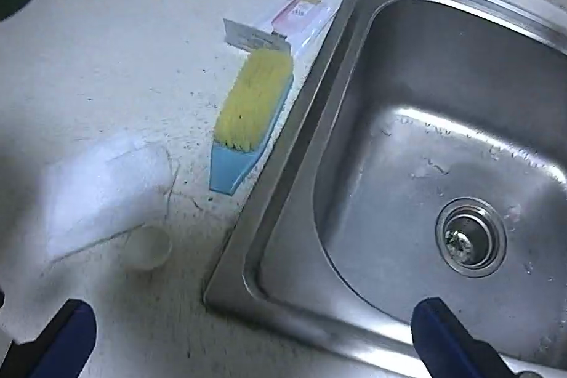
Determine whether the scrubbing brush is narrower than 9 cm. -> yes
